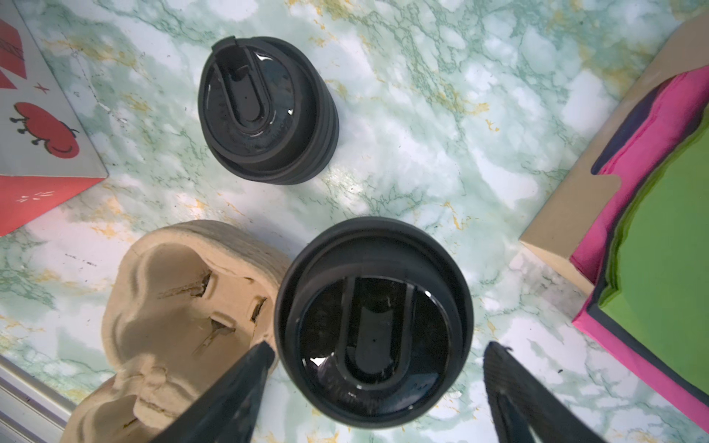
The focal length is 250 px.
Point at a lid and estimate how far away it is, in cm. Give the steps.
Position in the image: (375, 306)
Opposite edges: (306, 396), (440, 247)
Size in pixels = √((440 - 306)² + (396 - 247)²) = 200 px
Real size ≈ 7.8 cm
Distance from the camera = focal length · real size / size in pixels = 250 · 7.8 / 200 = 9.8 cm
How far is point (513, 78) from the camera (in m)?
0.203
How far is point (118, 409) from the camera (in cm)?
17.1
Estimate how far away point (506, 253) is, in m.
0.218
